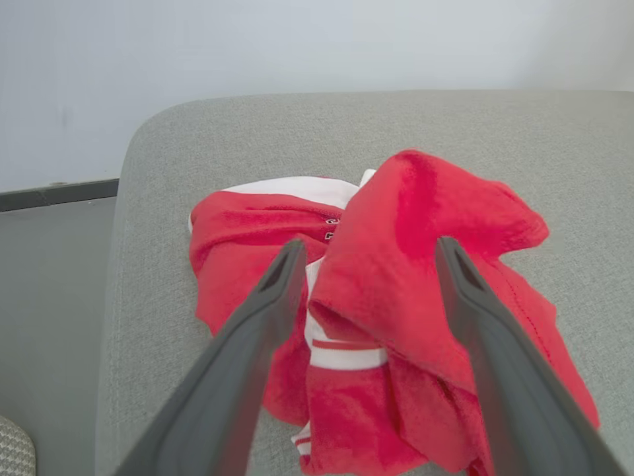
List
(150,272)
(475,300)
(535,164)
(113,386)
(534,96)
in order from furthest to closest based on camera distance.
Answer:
(534,96) > (535,164) > (150,272) > (113,386) > (475,300)

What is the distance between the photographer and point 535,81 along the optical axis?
783 mm

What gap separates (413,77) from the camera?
28.93 inches

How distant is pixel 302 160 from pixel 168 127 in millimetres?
169

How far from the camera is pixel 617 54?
0.76 meters

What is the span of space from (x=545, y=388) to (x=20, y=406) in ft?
2.40

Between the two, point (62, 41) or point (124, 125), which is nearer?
point (62, 41)

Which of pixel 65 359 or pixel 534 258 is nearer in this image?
pixel 534 258

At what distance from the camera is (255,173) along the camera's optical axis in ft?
1.03

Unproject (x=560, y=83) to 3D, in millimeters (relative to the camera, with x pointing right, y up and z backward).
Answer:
(635, 407, -803)

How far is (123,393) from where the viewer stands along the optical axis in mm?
202

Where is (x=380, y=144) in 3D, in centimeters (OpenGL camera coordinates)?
(6.5, 9.5, -33.4)

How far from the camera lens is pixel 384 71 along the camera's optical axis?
2.343ft

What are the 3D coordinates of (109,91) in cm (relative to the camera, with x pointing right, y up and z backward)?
(-37.4, 26.4, -64.5)

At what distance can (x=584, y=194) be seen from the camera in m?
0.32

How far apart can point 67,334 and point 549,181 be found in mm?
779

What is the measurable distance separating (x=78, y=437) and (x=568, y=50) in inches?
49.36

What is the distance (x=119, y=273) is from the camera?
0.26 m

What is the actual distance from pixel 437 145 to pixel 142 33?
536mm

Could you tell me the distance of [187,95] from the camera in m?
0.67

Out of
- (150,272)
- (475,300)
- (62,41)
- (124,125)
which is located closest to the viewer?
(475,300)

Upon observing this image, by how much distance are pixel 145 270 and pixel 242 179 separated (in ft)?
0.37

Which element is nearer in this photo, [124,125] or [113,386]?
[113,386]
